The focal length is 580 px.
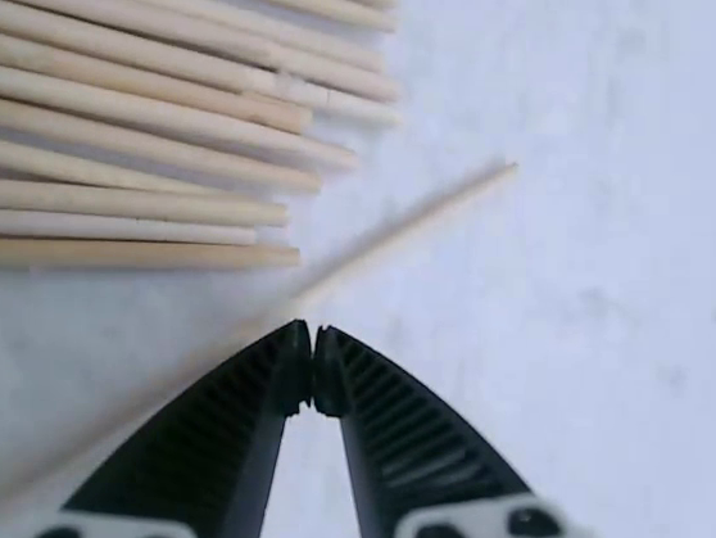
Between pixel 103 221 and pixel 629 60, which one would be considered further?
pixel 629 60

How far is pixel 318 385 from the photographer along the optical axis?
0.424 feet

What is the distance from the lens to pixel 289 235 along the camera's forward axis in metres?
0.168

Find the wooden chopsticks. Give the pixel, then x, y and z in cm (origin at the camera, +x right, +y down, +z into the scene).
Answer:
[125, 112], at (-6.0, -4.0, 14.8)

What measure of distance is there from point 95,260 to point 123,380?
0.105 ft

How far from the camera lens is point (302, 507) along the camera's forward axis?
0.543 ft

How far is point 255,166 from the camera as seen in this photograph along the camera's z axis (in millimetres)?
162

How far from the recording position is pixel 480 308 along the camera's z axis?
19.1cm

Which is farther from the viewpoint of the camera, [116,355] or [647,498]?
[647,498]

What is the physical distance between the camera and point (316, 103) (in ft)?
0.558

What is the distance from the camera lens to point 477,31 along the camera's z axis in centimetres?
19.8

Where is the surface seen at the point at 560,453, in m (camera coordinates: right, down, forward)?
(0.068, 0.062, 0.200)

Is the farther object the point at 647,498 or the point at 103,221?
the point at 647,498

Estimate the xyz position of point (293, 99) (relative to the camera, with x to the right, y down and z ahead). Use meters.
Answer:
(-0.019, -0.049, 0.167)

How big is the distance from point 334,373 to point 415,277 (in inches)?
2.64

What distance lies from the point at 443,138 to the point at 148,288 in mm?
102

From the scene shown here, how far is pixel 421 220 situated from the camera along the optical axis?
184 millimetres

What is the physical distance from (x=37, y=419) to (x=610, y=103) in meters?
0.208
